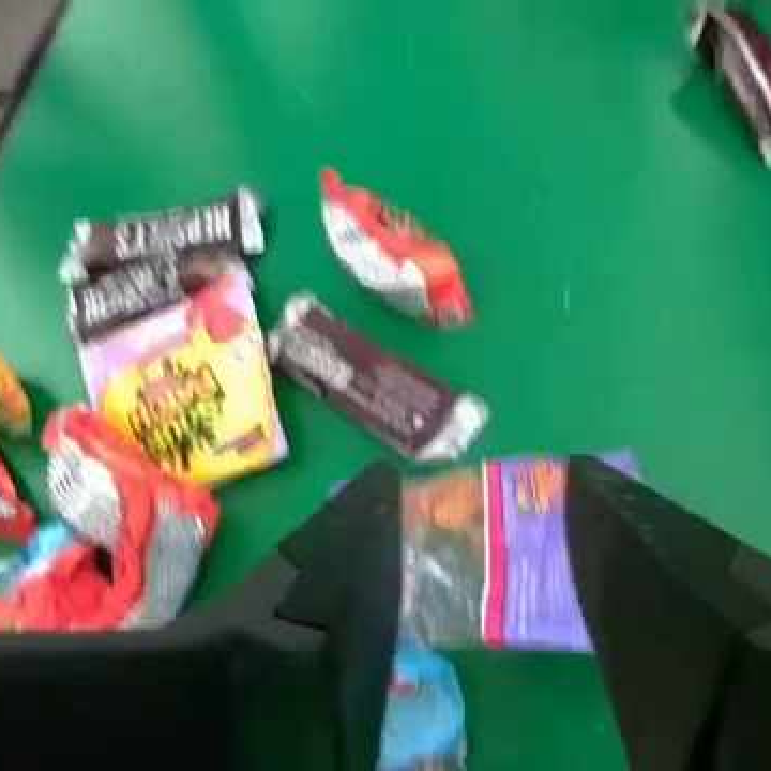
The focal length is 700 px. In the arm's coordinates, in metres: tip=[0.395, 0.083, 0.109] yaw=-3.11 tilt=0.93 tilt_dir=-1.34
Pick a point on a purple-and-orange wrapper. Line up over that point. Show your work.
Purple-and-orange wrapper: pixel (495, 534)
Going straight down, the gripper lands at: (533, 617)
Offset right in the image ≈ -0.008 m
Offset up in the image ≈ 0.021 m
Image right, in the arm's axes = (cos(yaw), sin(yaw)) = (cos(-3.11), sin(-3.11)) = (-1.000, -0.032)
Image up, in the arm's axes = (-sin(yaw), cos(yaw)) = (0.032, -1.000)
Move = offset right × image right + offset up × image up = -0.008 × (-1.000, -0.032) + 0.021 × (0.032, -1.000) = (0.009, -0.021) m
New position = tip + move = (0.395, 0.083) + (0.009, -0.021) = (0.404, 0.062) m
Length of the move = √(0.009² + (-0.021)²) = 0.023 m
Already lined up (within 0.02 m)? 0.023 ≥ 0.02, so no
